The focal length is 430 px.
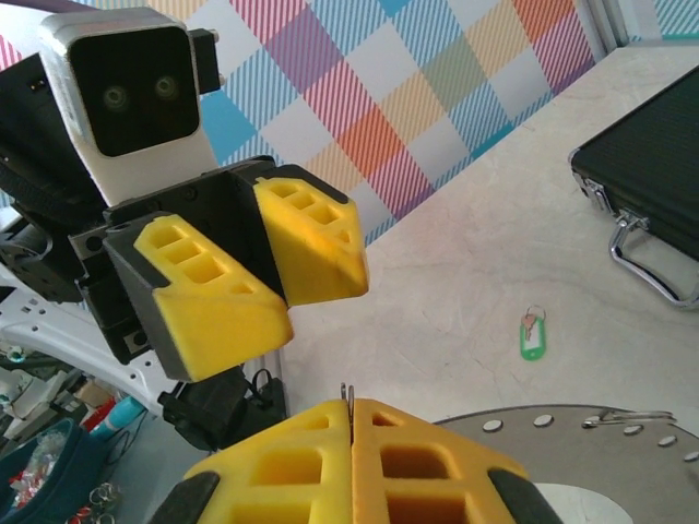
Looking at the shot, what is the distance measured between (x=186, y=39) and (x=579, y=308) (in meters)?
0.387

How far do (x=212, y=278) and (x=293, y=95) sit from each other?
59.1 cm

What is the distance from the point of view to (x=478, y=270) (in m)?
0.518

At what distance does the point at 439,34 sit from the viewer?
669 millimetres

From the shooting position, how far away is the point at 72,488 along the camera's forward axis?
2.267 feet

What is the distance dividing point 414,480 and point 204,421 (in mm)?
428

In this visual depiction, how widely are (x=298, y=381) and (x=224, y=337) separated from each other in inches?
19.07

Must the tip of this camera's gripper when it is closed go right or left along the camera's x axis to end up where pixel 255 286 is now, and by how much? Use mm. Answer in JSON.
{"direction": "left", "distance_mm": 28}

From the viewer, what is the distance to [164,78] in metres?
0.155

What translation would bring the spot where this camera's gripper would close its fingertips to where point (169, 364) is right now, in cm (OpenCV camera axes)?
(-6.1, -0.1, 5.3)

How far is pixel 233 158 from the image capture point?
2.230 feet

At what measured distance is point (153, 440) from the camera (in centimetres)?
72.2

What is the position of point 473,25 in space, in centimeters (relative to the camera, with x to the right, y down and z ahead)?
(20.4, -37.7, 67.4)

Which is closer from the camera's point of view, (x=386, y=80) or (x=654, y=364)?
(x=654, y=364)

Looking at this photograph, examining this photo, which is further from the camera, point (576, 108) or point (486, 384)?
point (576, 108)

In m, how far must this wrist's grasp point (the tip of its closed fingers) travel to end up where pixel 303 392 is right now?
0.495

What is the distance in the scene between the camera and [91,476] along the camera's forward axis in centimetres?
72.3

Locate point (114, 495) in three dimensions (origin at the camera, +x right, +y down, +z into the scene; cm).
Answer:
(-35.9, 36.1, 66.3)

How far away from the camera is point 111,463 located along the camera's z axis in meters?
0.751

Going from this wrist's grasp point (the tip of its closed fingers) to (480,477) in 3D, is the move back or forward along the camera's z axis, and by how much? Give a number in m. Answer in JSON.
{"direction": "back", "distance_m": 0.031}

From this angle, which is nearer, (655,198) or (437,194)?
(655,198)

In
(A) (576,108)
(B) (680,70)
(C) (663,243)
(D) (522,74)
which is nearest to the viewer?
(C) (663,243)

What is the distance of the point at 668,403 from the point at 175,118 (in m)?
0.358

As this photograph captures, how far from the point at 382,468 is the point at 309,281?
0.352ft

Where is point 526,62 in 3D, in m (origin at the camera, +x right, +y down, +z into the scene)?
(0.308, -0.338, 0.717)

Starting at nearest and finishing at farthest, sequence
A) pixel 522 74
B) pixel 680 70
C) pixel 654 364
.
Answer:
pixel 654 364 → pixel 680 70 → pixel 522 74

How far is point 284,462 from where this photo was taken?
0.237ft
